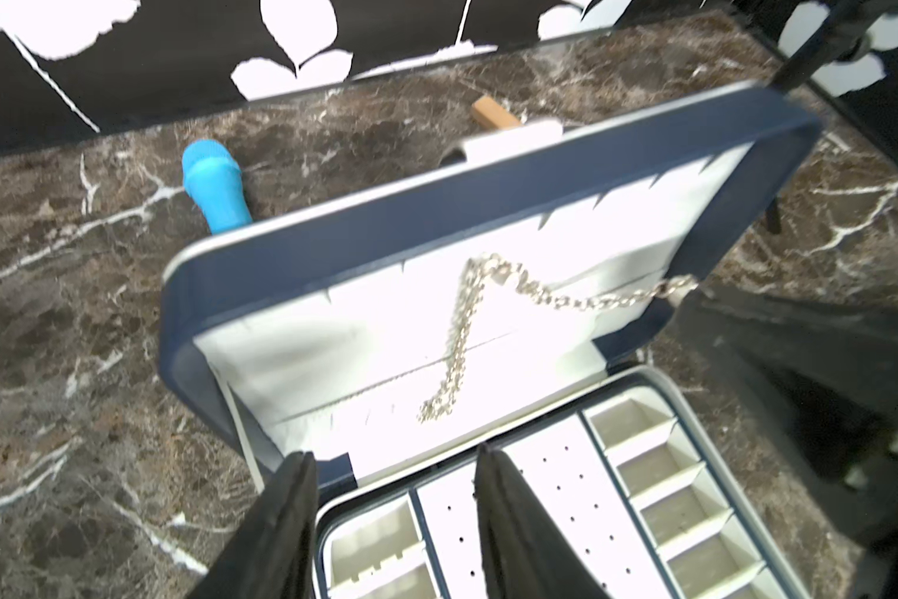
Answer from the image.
If the wrist rolled 180 degrees so the camera is upside down, would the lid show up to the left or right of the blue microphone? -> Left
Where would the blue microphone land, bottom or top, once the image is given a quarter-turn clockwise? -> Top
Reading the image line by line, starting at the top like a page of text, which of the lid or the blue microphone comes later? -> The lid
In a coordinate system for this image where y increases upward, would the lid get a lower y value than the blue microphone? -> Yes
Considering only the lid and the blue microphone, is the lid in the foreground or the background? -> The foreground
Towing the lid and the blue microphone away from the lens together, is the lid the trailing one? -> Yes
